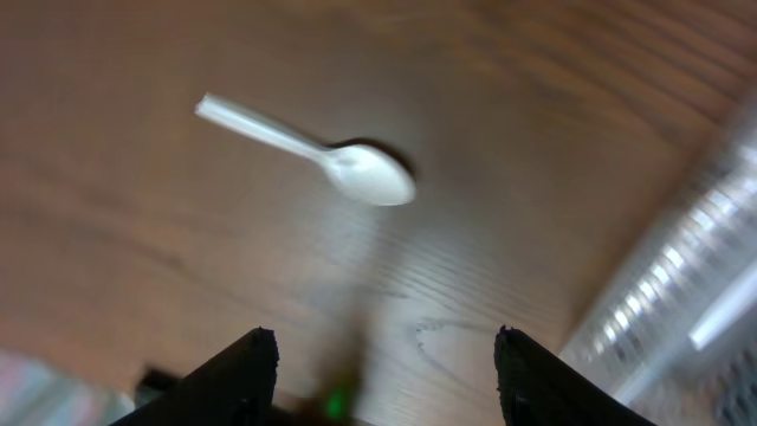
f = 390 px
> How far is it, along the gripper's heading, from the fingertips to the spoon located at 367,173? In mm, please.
Around 189 millimeters to go.
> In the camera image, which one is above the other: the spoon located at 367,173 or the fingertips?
In the camera image, the spoon located at 367,173 is above the fingertips.
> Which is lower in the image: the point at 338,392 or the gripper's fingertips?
The point at 338,392 is lower in the image.
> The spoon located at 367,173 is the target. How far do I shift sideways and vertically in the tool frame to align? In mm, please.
The gripper should go 10 millimeters to the left and 23 millimeters down.
